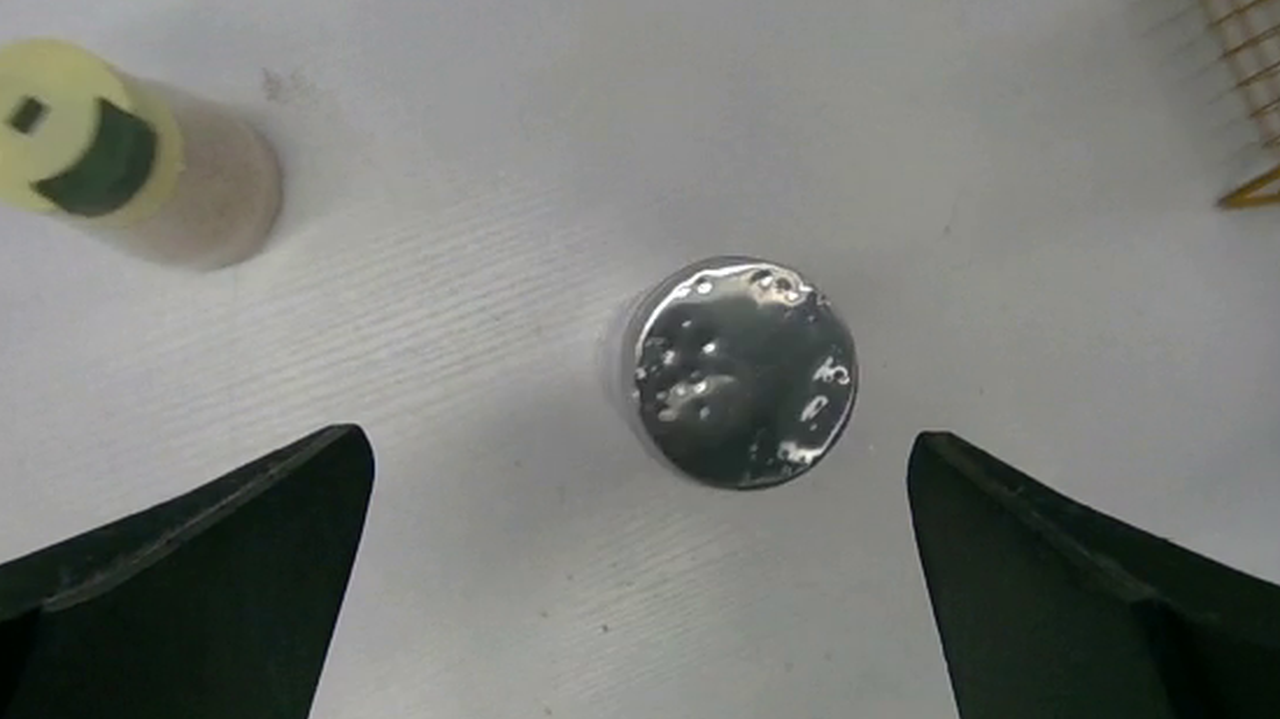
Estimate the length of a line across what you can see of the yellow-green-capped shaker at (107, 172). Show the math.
True size ~ 4.5 cm
Edges: (85, 230), (144, 81)
Size in pixels = sqrt((144 - 85)**2 + (230 - 81)**2) = 160 px
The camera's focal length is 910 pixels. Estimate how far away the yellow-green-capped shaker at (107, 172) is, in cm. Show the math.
Depth = focal length * true size / size in pixels = 910 * 4.5 / 160 = 25.6 cm
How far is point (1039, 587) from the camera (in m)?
0.097
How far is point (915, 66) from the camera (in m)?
0.375
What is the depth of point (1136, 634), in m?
0.077
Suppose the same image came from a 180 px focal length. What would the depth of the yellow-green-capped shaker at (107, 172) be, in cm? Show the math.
Depth = focal length * true size / size in pixels = 180 * 4.5 / 160 = 5.1 cm
